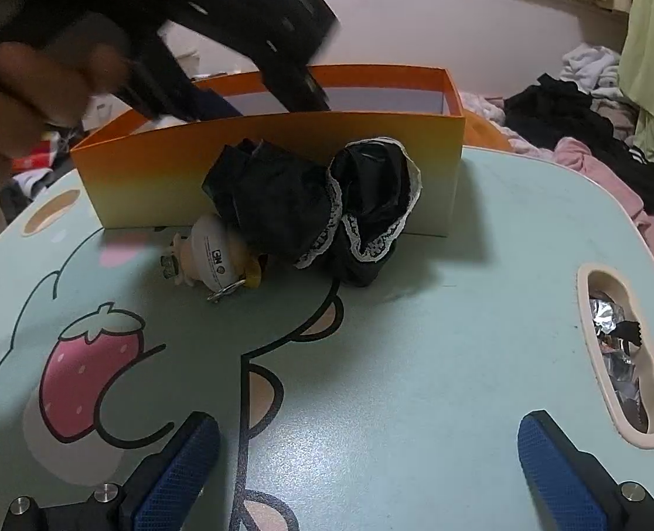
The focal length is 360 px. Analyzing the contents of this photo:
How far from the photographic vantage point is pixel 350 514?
0.093 meters

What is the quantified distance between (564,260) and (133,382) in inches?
9.19

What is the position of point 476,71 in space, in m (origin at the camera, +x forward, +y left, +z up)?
(1.188, -0.553, 0.787)

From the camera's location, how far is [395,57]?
4.118ft

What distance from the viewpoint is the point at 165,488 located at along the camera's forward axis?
0.252ft

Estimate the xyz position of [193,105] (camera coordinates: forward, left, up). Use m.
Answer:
(0.194, 0.082, 0.099)

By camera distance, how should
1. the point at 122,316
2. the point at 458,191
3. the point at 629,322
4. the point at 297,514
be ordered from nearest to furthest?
the point at 297,514, the point at 629,322, the point at 122,316, the point at 458,191

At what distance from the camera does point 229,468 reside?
0.112 metres

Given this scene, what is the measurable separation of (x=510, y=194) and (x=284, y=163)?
6.32 inches

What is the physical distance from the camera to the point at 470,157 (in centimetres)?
26.6

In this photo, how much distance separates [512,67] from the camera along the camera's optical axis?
112.6 centimetres

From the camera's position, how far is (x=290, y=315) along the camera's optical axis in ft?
0.541

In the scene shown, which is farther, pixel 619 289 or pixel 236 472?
pixel 619 289

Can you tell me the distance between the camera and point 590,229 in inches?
7.59

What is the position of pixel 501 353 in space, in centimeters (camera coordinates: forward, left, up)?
(13.2, -7.1, -3.5)

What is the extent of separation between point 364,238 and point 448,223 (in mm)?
56

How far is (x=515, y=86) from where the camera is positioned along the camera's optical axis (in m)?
1.171

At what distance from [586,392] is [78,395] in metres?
0.233

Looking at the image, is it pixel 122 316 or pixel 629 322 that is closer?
pixel 629 322

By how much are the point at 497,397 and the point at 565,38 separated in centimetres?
151.3

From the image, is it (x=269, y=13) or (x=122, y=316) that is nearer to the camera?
(x=269, y=13)

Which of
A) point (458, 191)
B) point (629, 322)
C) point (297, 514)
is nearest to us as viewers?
point (297, 514)

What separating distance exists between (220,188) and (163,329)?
0.249 feet
